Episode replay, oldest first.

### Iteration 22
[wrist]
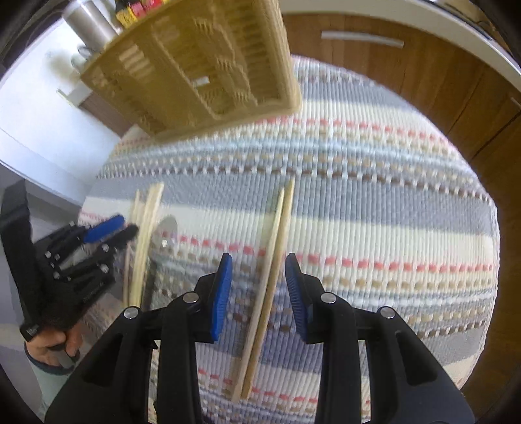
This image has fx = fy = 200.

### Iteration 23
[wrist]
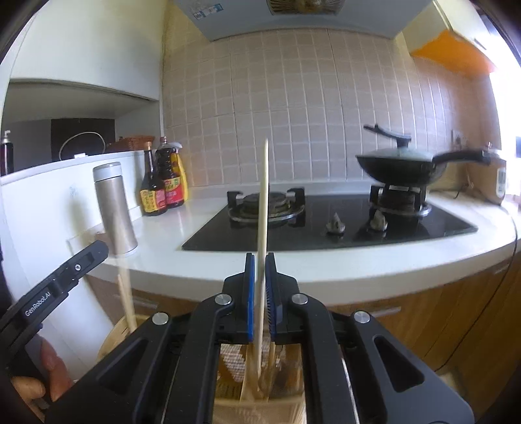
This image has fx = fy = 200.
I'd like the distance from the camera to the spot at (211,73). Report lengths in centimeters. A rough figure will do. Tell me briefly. 71 cm from the camera.
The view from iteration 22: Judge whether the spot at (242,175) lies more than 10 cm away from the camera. yep
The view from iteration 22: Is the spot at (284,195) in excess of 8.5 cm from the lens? yep
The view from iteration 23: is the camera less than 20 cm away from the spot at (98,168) nope
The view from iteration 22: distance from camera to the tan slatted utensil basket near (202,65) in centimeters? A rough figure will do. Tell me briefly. Close to 12 cm.
